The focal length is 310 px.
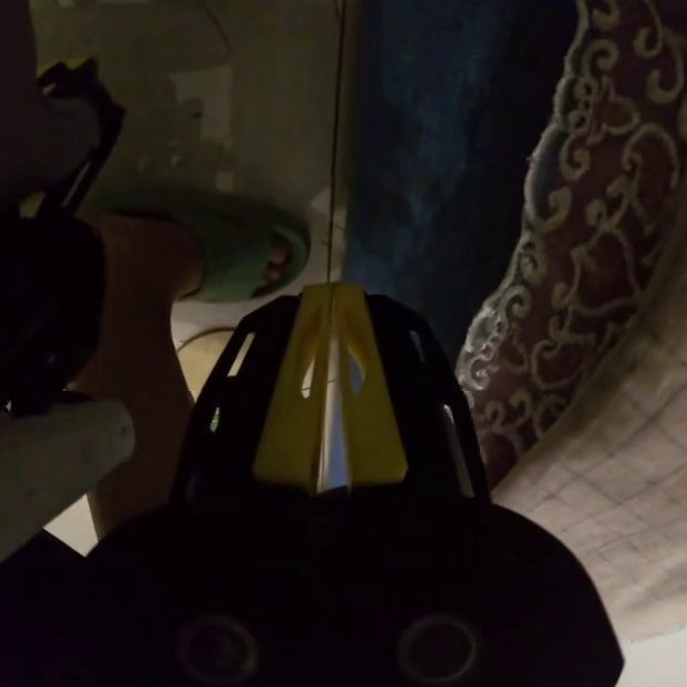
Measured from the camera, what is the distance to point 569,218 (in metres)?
0.161

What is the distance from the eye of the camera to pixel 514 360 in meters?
0.230

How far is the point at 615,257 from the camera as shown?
0.134 m

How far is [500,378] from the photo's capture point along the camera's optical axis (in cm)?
24.5

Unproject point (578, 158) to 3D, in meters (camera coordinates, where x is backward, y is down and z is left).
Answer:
(-0.142, -0.113, -0.154)

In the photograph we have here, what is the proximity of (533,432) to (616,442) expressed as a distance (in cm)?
9.2

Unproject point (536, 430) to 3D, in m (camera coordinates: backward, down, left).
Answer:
(-0.213, 0.072, -0.147)

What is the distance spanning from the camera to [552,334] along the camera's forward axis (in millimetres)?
190

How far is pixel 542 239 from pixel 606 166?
0.227ft

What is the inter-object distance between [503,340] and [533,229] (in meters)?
0.092

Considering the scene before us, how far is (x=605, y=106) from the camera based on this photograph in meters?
0.112

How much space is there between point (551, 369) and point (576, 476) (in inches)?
3.03

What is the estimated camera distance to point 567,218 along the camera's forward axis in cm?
16.3

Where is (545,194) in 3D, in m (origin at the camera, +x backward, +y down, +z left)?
(-0.173, -0.100, -0.143)

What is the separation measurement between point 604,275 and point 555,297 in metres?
0.042

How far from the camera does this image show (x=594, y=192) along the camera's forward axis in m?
0.139

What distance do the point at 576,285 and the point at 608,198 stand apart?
5.9 centimetres

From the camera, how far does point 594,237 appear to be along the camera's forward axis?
14.6 cm
